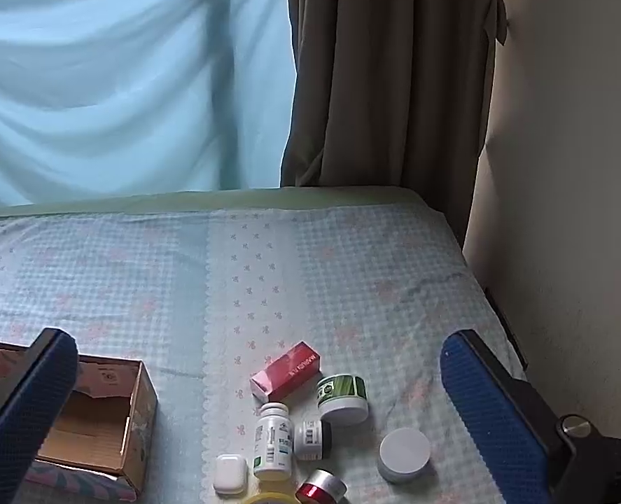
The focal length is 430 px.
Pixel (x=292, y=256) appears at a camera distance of 86 centimetres.
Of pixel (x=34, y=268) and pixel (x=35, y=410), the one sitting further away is pixel (x=34, y=268).
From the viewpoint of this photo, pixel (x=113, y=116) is 107 centimetres away.
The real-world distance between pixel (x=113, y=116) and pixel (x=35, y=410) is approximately 117 centimetres.
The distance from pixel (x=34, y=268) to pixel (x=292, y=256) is 56 centimetres.
